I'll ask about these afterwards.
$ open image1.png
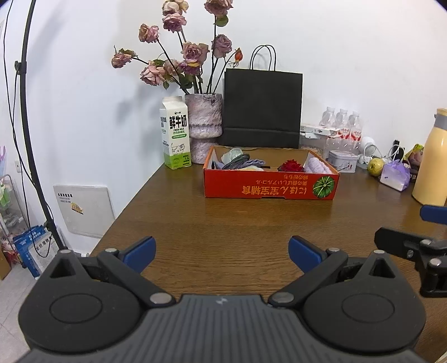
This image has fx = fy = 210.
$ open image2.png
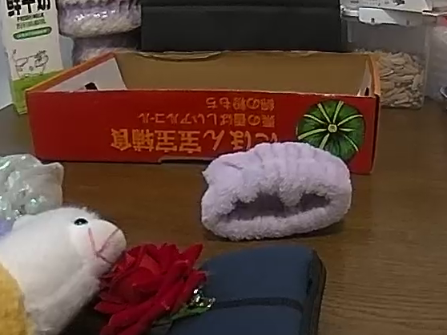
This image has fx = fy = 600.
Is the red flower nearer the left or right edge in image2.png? left
